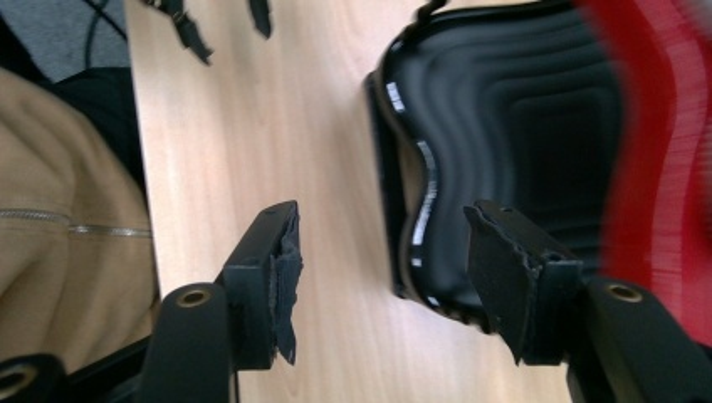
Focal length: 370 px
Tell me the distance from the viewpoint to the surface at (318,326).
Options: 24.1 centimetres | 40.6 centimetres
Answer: 40.6 centimetres
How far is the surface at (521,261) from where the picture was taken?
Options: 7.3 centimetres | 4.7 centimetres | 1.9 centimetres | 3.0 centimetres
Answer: 7.3 centimetres
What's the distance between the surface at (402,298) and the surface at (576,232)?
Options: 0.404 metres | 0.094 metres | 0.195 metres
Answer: 0.195 metres
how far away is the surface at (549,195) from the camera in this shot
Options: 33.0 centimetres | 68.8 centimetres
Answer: 33.0 centimetres
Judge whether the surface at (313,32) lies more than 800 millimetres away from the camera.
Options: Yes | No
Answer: No
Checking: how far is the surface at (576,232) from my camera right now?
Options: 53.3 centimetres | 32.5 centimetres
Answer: 32.5 centimetres
